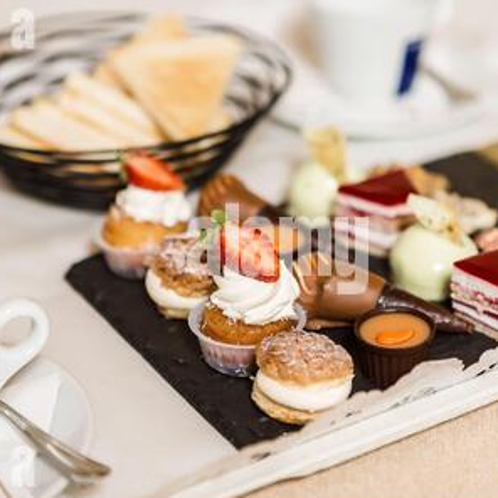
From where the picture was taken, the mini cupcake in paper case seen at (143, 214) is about 81.6 cm away.
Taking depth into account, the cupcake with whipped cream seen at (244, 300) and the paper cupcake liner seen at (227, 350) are 2.2 cm apart.
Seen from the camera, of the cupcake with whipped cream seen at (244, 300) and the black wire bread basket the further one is the black wire bread basket.
